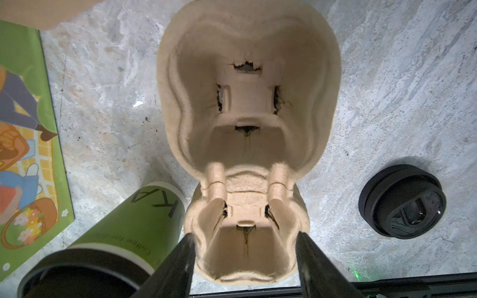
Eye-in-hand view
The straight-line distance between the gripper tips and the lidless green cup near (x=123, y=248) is 0.083 m.
